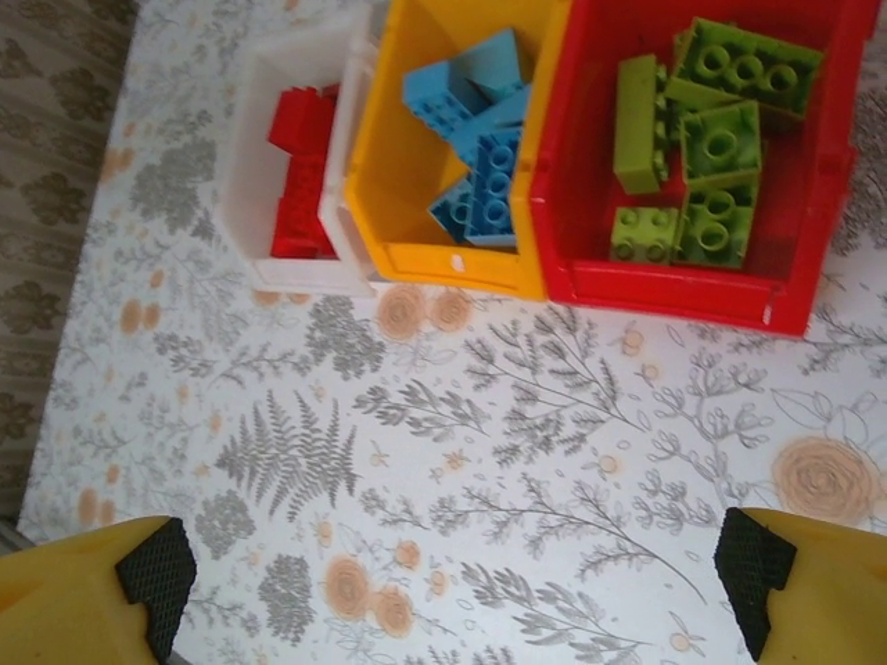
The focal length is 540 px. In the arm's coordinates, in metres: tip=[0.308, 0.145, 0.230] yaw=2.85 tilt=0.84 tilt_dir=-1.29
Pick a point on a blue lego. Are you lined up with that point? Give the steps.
Blue lego: at (438, 96)
Spot straight below the gripper: (674, 483)
Gap right in the picture ≈ -0.092 m
Gap up in the picture ≈ 0.218 m
Picture right, in the arm's axes = (cos(yaw), sin(yaw)) = (cos(2.85), sin(2.85)) = (-0.958, 0.287)
Picture up, in the arm's axes = (-sin(yaw), cos(yaw)) = (-0.287, -0.958)
Move = gap right * picture right + gap up * picture up = -0.092 * (-0.958, 0.287) + 0.218 * (-0.287, -0.958) = (0.026, -0.235) m
Target = tip + move = (0.308, 0.145) + (0.026, -0.235) = (0.334, -0.090) m
Length of the move = sqrt(0.026^2 + (-0.235)^2) = 0.236 m
Lined up (within 0.02 m)? 0.236 >= 0.02, so no
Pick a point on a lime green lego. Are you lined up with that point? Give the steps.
Lime green lego: at (642, 110)
Spot straight below the gripper: (674, 483)
Gap right in the picture ≈ 0.013 m, ignoring height (the point only appears left of the landing spot because of the viewpoint)
Gap up in the picture ≈ 0.187 m
Picture right, in the arm's axes = (cos(yaw), sin(yaw)) = (cos(2.85), sin(2.85)) = (-0.958, 0.287)
Picture up, in the arm's axes = (-sin(yaw), cos(yaw)) = (-0.287, -0.958)
Move = gap right * picture right + gap up * picture up = 0.013 * (-0.958, 0.287) + 0.187 * (-0.287, -0.958) = (-0.066, -0.175) m
Target = tip + move = (0.308, 0.145) + (-0.066, -0.175) = (0.242, -0.030) m
Length of the move = sqrt((-0.066)^2 + (-0.175)^2) = 0.187 m
Lined up (within 0.02 m)? 0.187 >= 0.02, so no
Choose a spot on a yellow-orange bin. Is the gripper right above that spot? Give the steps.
Yellow-orange bin: at (402, 169)
Spot straight below the gripper: (674, 483)
Gap right in the picture ≈ -0.131 m
Gap up in the picture ≈ 0.193 m
Picture right, in the arm's axes = (cos(yaw), sin(yaw)) = (cos(2.85), sin(2.85)) = (-0.958, 0.287)
Picture up, in the arm's axes = (-sin(yaw), cos(yaw)) = (-0.287, -0.958)
Move = gap right * picture right + gap up * picture up = -0.131 * (-0.958, 0.287) + 0.193 * (-0.287, -0.958) = (0.070, -0.222) m
Target = tip + move = (0.308, 0.145) + (0.070, -0.222) = (0.378, -0.077) m
Length of the move = sqrt(0.070^2 + (-0.222)^2) = 0.233 m
Lined up (within 0.02 m)? 0.233 >= 0.02, so no
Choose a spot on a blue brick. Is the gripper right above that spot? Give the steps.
Blue brick: at (488, 229)
Spot straight below the gripper: (674, 483)
Gap right in the picture ≈ -0.077 m
Gap up in the picture ≈ 0.142 m
Picture right, in the arm's axes = (cos(yaw), sin(yaw)) = (cos(2.85), sin(2.85)) = (-0.958, 0.287)
Picture up, in the arm's axes = (-sin(yaw), cos(yaw)) = (-0.287, -0.958)
Move = gap right * picture right + gap up * picture up = -0.077 * (-0.958, 0.287) + 0.142 * (-0.287, -0.958) = (0.033, -0.158) m
Target = tip + move = (0.308, 0.145) + (0.033, -0.158) = (0.341, -0.013) m
Length of the move = sqrt(0.033^2 + (-0.158)^2) = 0.161 m
Lined up (within 0.02 m)? 0.161 >= 0.02, so no
